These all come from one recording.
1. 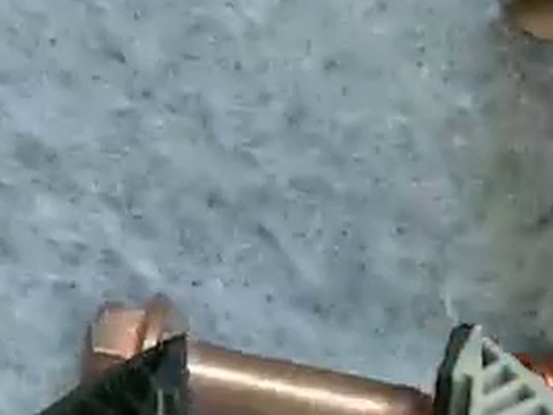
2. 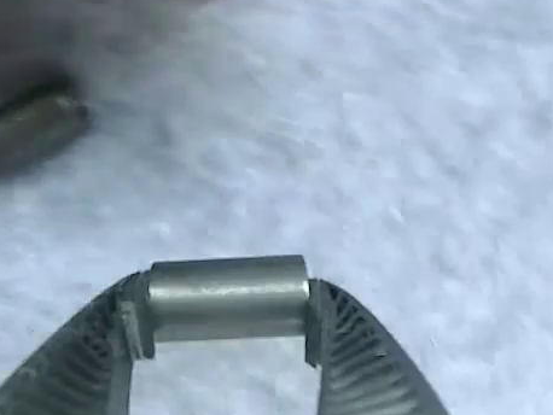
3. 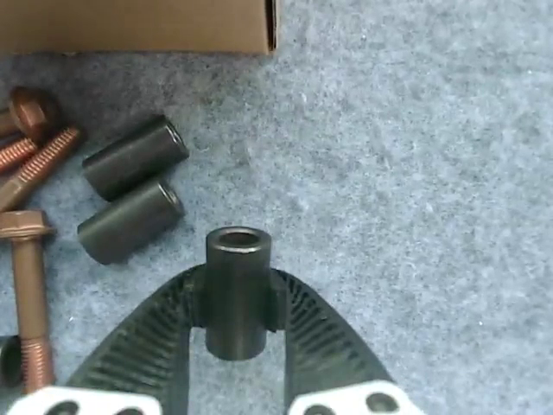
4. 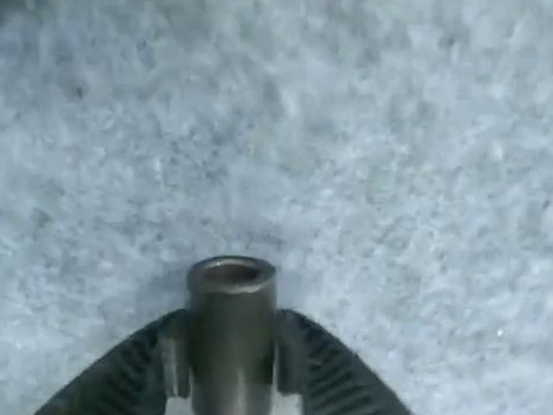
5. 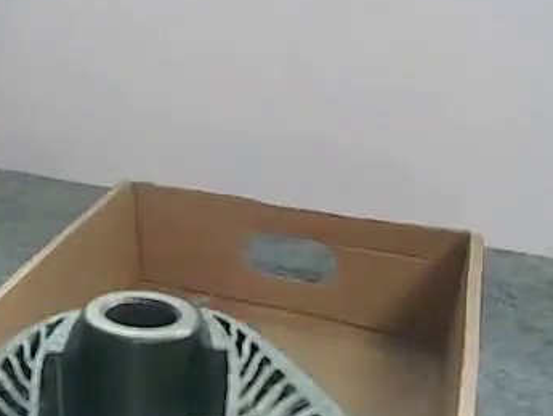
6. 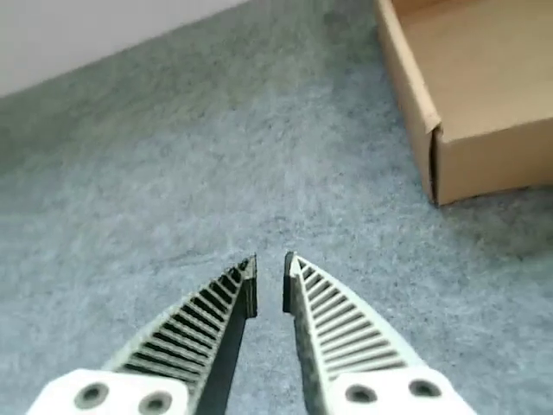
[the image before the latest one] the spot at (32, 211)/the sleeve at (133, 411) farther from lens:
the spot at (32, 211)
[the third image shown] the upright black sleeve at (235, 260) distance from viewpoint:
10.4 centimetres
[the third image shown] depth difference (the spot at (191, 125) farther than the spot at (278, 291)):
4.1 centimetres
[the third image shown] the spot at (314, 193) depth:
14.8 centimetres
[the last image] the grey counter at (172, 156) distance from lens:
32.5 centimetres
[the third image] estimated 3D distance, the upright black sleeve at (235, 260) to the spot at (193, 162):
6.1 centimetres
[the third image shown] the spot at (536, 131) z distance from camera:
14.7 centimetres
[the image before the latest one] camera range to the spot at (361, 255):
37.0 centimetres
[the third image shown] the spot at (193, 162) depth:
15.1 centimetres
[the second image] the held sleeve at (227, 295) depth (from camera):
11.6 centimetres
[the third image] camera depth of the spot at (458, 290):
14.2 centimetres
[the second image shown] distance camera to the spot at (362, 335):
10.6 centimetres
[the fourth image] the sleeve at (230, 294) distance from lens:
10.3 centimetres
